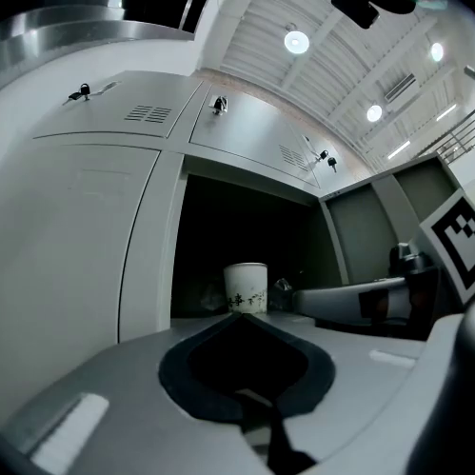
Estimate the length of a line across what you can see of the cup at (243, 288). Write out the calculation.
Physical size ≈ 6.2 cm
Edges: (225, 288), (267, 288)
Size in the image = 267 - 225 = 42 px
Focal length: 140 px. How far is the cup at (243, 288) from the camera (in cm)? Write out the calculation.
Distance = focal length × physical size / size in the image = 140 × 6.2 / 42 = 20.7 cm
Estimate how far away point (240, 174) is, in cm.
20.1
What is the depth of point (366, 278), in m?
0.175
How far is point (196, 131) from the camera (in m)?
0.189
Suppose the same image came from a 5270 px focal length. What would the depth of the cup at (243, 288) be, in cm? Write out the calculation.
Distance = focal length × physical size / size in the image = 5270 × 6.2 / 42 = 778.0 cm
